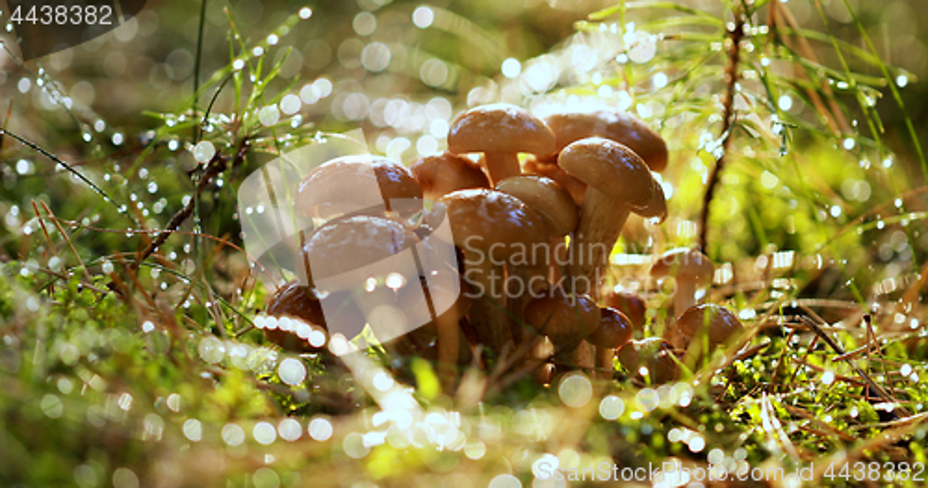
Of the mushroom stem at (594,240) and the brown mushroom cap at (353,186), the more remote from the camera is the mushroom stem.
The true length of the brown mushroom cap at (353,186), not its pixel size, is 4.3 centimeters.
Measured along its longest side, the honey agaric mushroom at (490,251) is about 5.6 centimeters.
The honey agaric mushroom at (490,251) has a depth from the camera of 25.2 centimeters.
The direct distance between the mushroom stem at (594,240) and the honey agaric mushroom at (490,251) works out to 7.0 centimeters.
